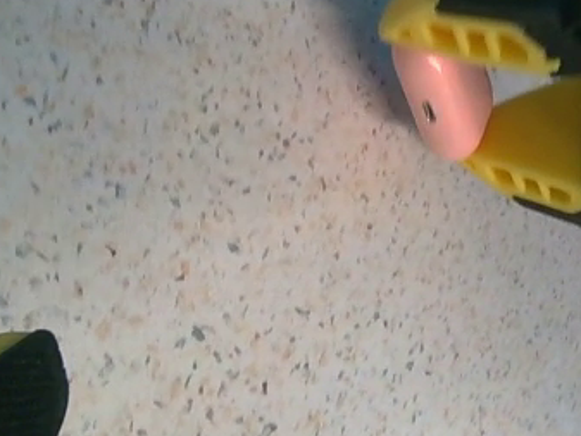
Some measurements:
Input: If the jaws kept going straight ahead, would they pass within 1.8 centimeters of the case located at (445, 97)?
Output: no
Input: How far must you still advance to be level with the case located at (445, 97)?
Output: 14 centimeters
